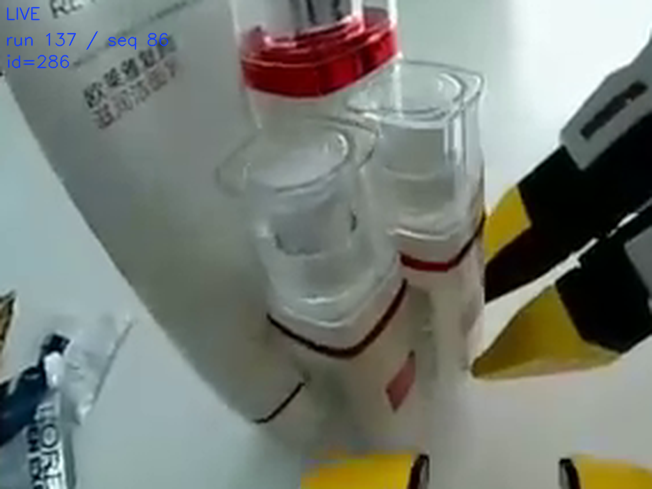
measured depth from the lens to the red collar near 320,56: 11 cm
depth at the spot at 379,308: 11 cm
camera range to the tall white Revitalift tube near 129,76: 8 cm
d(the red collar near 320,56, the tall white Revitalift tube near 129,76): 5 cm
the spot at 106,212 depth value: 9 cm
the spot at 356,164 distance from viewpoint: 9 cm
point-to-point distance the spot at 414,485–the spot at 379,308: 4 cm
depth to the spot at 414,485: 9 cm
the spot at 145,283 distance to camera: 11 cm
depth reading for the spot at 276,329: 12 cm
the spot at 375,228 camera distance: 10 cm
